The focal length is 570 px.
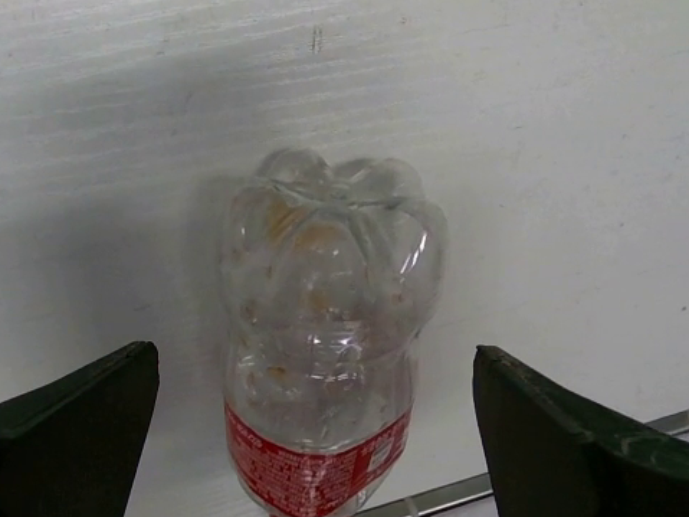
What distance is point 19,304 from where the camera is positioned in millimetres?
169

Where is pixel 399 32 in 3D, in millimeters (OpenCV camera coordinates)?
(16, -64, 166)

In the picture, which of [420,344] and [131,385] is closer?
[131,385]

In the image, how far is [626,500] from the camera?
6.9 cm

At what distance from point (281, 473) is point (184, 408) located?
59 mm

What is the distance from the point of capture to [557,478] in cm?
9.1

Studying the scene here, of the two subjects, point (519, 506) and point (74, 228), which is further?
point (74, 228)

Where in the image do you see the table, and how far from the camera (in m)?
[531, 288], 0.221 m

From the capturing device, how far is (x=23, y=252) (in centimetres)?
16.3

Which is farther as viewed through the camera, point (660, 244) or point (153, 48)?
point (660, 244)

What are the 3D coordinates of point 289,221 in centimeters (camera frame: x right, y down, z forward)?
(-1.3, -0.9, 13.4)

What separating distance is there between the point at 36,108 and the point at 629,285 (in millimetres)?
223

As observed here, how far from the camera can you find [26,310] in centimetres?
17.1

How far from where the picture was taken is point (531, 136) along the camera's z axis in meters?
0.192

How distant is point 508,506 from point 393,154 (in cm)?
10.8

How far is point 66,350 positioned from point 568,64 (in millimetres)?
186

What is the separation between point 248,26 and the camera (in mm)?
154

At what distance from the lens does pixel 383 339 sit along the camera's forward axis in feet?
0.471
